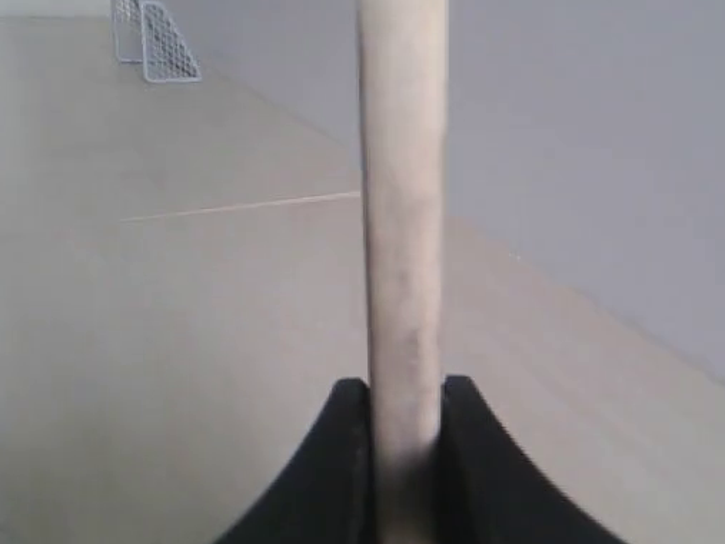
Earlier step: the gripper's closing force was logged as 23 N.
**Question:** Estimate the camera's range to point (192, 43). Answer in centimeters.
**Answer:** 128.5

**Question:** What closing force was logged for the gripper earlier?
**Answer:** The logged closing force was 23 N.

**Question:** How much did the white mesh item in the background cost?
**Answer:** I can't tell its price from the photo.

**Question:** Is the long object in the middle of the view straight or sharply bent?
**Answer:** Roughly straight

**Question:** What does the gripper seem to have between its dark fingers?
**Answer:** A long, pale rod-like object

